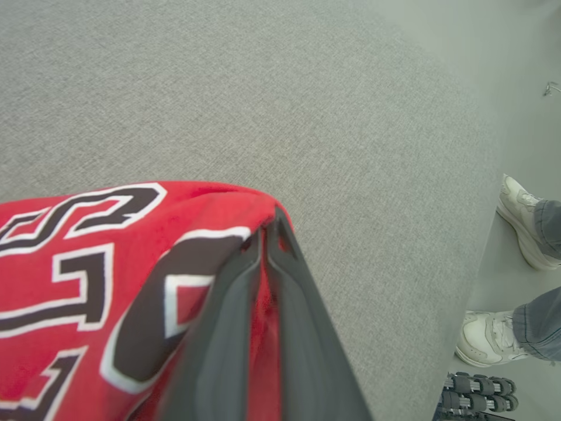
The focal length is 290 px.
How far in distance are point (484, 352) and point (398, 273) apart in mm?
565

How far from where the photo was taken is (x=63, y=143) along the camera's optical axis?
16.6 centimetres

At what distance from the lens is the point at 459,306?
251mm

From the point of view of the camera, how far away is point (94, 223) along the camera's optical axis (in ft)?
0.414

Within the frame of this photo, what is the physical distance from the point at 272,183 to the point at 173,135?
7.7 centimetres

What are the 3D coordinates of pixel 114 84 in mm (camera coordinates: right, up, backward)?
(-121, 92, -195)

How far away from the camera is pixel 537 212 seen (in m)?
0.739

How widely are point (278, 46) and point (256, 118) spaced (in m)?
0.096

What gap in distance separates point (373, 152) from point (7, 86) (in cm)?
28.2

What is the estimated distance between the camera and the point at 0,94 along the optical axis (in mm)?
167

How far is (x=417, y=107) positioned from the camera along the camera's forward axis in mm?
307

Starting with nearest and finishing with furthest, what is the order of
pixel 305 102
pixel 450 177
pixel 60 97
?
pixel 60 97 < pixel 305 102 < pixel 450 177

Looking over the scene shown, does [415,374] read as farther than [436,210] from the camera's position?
No

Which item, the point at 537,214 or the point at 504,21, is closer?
the point at 537,214

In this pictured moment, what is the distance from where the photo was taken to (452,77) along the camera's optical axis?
1.197 ft

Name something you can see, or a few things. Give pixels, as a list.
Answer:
- garment (56,292)

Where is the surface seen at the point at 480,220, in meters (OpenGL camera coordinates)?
(0.192, -0.009, -0.291)

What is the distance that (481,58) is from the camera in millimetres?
1186
